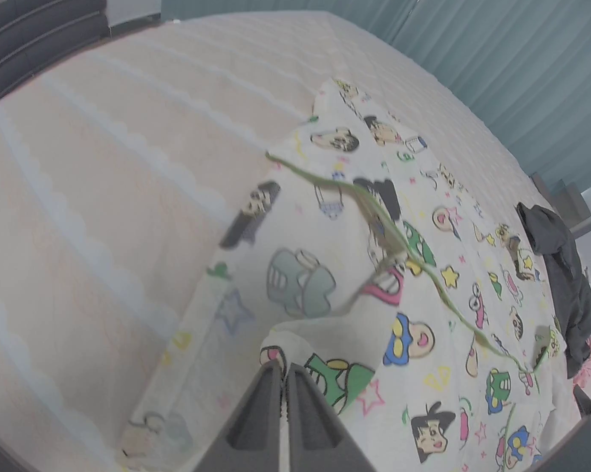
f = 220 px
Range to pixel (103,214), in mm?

The depth is 111 millimetres.

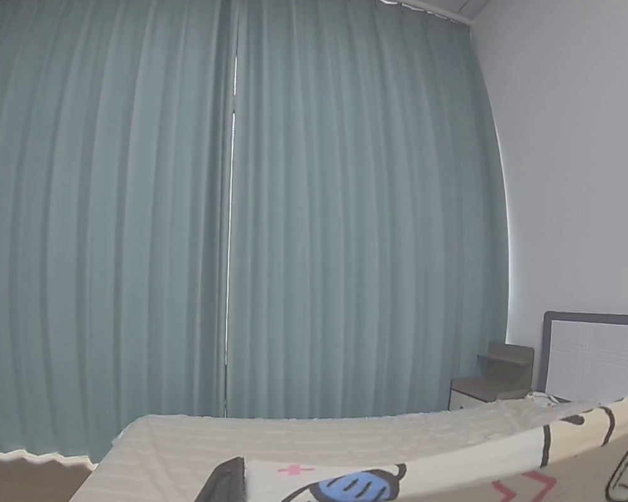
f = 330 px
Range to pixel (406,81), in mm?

The depth is 1924 millimetres.

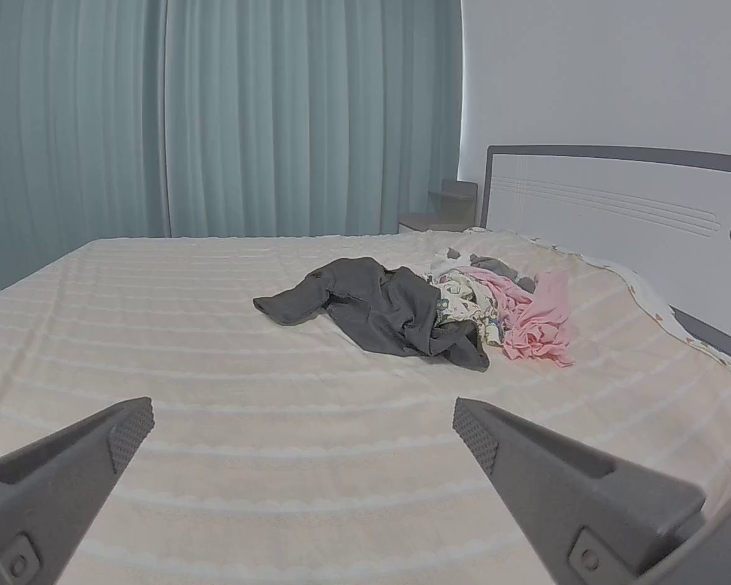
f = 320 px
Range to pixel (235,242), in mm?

The depth is 1270 millimetres.

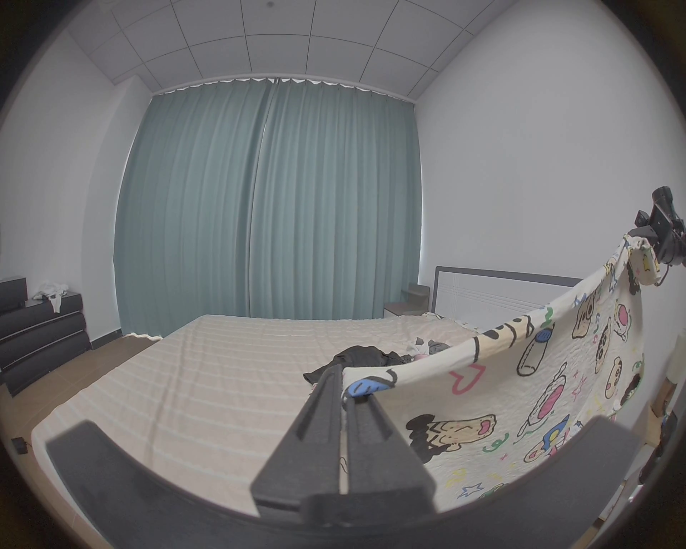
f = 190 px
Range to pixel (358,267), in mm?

The depth is 1725 millimetres.

